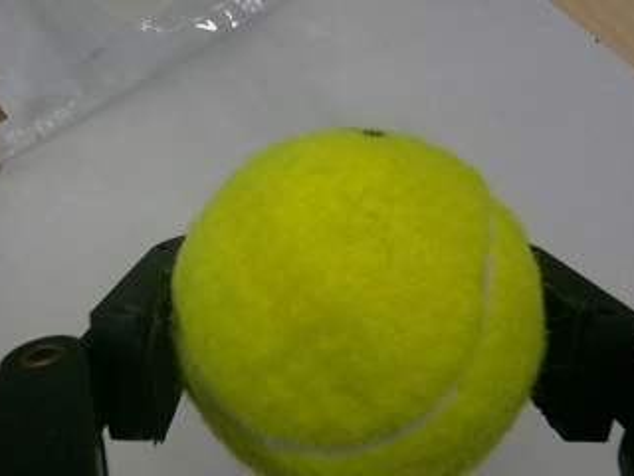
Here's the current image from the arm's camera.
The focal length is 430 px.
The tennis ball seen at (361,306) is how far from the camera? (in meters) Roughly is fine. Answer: 0.06
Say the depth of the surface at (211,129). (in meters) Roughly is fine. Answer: 0.24
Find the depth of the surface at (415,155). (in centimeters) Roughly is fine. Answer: 7
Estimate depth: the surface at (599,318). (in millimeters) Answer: 70
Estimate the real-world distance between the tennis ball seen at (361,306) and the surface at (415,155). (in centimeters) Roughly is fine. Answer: 3
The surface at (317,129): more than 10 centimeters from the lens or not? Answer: yes
